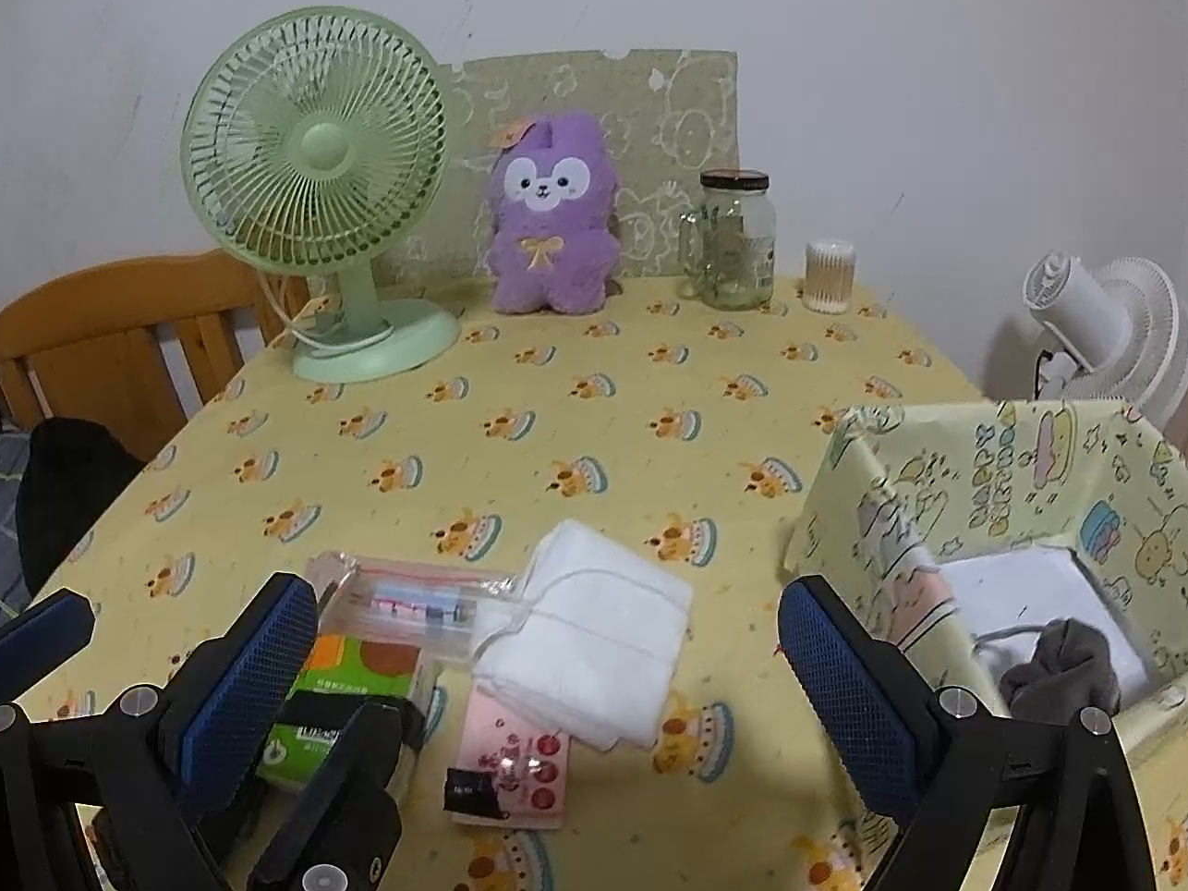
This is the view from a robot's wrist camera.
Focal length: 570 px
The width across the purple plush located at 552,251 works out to 0.124 m.
